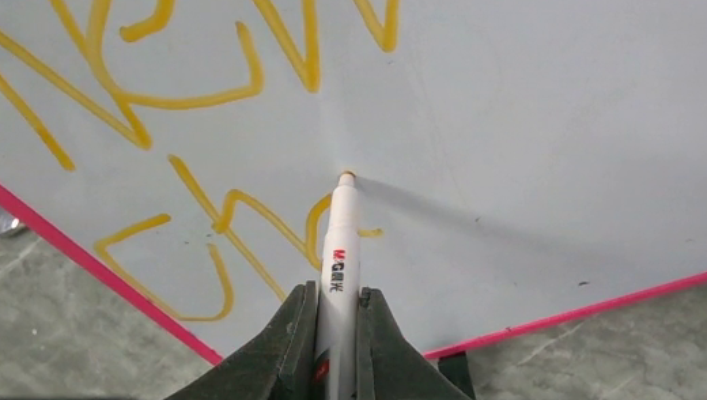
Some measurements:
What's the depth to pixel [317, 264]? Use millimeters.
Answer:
216 millimeters
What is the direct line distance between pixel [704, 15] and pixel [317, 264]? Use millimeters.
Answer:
142 millimeters
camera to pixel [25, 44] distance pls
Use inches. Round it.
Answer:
6 inches
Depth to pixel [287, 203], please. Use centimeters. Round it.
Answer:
19 centimeters
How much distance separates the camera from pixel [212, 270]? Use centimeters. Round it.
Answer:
21 centimeters
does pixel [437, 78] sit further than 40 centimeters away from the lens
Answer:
no
